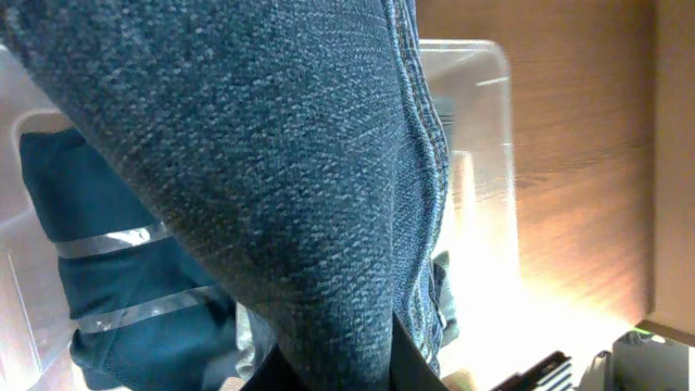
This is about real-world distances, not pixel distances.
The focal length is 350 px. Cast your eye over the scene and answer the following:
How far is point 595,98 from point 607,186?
168mm

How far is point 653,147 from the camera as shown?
2.370 feet

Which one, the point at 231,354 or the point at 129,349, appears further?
the point at 231,354

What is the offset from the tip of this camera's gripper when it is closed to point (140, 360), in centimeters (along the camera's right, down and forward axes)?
(-14.7, 8.2, 15.2)

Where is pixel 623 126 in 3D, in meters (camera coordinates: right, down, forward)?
(0.519, -0.132, 0.659)

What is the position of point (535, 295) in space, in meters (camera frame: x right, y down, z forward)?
(0.310, 0.165, 0.580)

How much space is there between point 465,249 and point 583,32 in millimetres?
468

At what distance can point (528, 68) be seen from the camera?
51.5 cm

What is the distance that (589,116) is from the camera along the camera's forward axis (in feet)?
1.973

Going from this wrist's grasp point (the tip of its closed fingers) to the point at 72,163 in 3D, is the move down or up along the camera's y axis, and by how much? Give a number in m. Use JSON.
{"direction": "up", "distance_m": 0.054}

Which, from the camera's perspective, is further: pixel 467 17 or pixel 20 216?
pixel 467 17

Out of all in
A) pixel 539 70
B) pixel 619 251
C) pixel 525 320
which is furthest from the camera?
pixel 619 251

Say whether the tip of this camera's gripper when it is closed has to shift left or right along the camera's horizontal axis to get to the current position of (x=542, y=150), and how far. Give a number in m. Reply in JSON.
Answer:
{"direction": "right", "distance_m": 0.304}

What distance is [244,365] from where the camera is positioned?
0.297 m

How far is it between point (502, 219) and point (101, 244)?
32.4cm

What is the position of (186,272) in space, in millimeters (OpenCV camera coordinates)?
(-118, 55, 254)

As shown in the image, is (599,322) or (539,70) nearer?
(539,70)

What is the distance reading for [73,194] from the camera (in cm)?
22.0

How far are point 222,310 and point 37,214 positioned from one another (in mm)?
138

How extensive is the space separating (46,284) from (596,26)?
2.615ft

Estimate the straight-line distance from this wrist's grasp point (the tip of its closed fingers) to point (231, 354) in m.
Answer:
0.234

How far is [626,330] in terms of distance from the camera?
2.431 feet

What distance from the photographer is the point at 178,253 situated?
249mm

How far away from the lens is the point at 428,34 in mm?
423

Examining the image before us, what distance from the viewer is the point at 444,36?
43.5 centimetres

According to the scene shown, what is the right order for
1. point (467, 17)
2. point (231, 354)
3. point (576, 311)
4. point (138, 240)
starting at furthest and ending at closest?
point (576, 311), point (467, 17), point (231, 354), point (138, 240)

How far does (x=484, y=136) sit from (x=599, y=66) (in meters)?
0.455
